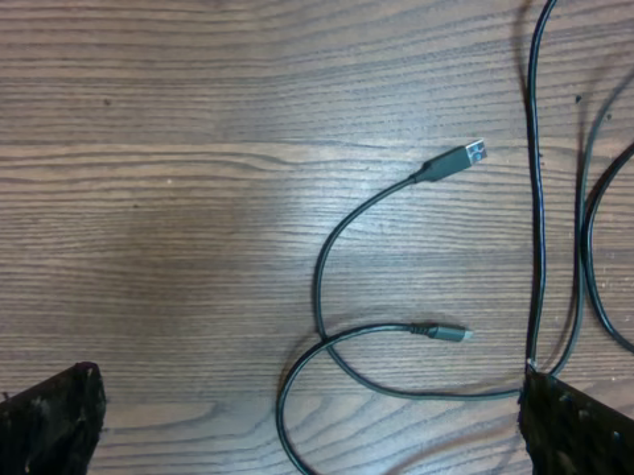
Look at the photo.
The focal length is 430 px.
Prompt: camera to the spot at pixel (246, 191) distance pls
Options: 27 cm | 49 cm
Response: 27 cm

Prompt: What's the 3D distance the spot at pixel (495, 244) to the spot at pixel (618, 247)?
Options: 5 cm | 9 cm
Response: 9 cm

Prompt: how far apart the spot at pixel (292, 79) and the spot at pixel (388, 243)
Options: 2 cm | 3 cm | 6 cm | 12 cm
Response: 12 cm

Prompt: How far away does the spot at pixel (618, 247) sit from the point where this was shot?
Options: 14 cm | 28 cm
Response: 28 cm

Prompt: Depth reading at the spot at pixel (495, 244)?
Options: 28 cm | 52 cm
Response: 28 cm

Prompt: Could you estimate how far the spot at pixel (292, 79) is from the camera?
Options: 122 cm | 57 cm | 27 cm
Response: 27 cm

